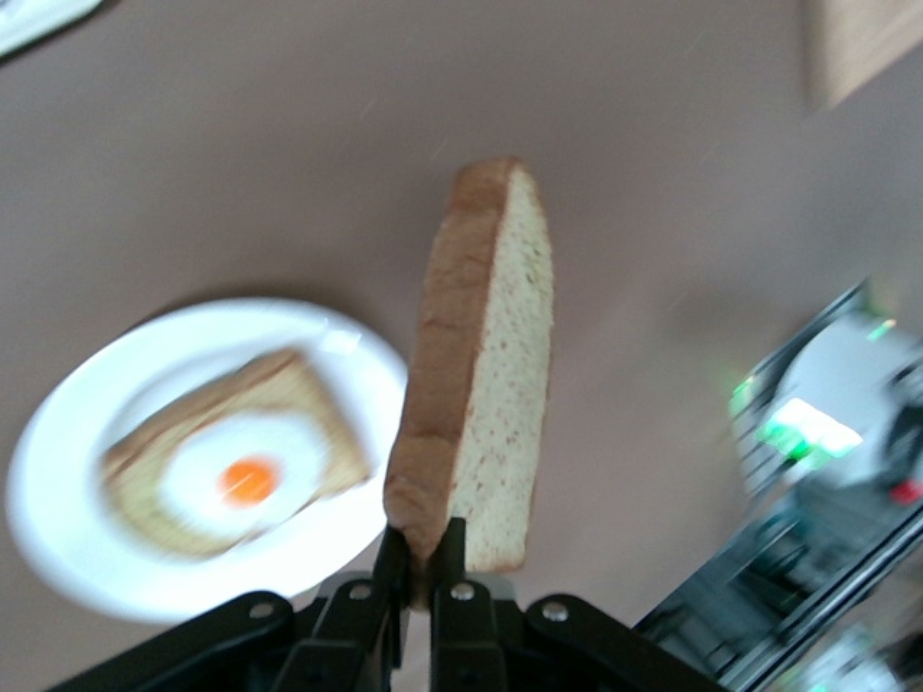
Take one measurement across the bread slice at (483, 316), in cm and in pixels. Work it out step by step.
Physical size: about 10.5 cm
Endpoints: (455, 515), (507, 159)
Apparent size = sqrt((507 - 455)^2 + (515 - 159)^2) = 360 px
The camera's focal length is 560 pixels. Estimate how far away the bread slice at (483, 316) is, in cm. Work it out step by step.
Depth = focal length * physical size / apparent size = 560 * 10.5 / 360 = 16.3 cm
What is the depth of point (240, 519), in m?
0.355
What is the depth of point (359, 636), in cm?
10.2
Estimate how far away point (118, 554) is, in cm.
34.1
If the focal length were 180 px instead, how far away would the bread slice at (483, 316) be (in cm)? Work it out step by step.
Depth = focal length * physical size / apparent size = 180 * 10.5 / 360 = 5.2 cm
